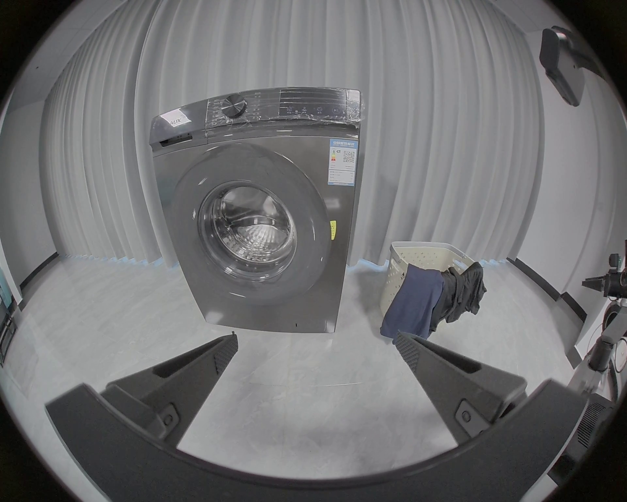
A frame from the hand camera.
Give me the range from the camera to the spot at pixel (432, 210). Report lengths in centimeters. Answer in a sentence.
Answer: The depth of the spot at pixel (432, 210) is 100.9 centimeters.
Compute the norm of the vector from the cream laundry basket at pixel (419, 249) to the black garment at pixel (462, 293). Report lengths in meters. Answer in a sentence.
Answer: The 3D distance between the cream laundry basket at pixel (419, 249) and the black garment at pixel (462, 293) comes to 0.294 meters.
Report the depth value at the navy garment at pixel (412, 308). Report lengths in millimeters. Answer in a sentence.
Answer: The navy garment at pixel (412, 308) appears at a camera distance of 520 millimeters.
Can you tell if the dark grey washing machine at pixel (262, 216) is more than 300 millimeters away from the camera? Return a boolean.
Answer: true
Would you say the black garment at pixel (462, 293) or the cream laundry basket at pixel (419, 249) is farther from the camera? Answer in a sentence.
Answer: Of the black garment at pixel (462, 293) and the cream laundry basket at pixel (419, 249), the camera is farther from the cream laundry basket.
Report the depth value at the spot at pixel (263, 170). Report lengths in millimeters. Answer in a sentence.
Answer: Measured from the camera, the spot at pixel (263, 170) is 367 millimeters away.
